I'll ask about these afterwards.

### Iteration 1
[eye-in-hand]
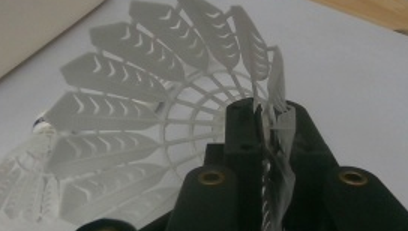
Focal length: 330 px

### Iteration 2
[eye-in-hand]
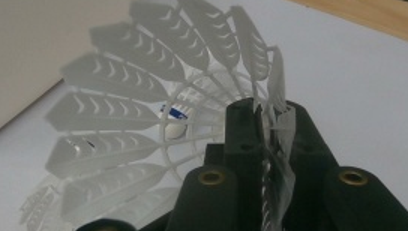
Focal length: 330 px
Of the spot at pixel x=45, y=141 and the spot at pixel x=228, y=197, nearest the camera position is the spot at pixel x=228, y=197.
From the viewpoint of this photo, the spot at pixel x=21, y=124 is thirty-one centimetres away.
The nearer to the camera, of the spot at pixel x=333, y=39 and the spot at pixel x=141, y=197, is the spot at pixel x=141, y=197.
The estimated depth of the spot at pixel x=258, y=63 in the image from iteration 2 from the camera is thirteen centimetres.
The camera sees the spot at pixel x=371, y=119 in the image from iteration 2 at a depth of twenty-seven centimetres.
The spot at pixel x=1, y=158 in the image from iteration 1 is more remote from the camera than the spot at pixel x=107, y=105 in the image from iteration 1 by twelve centimetres.
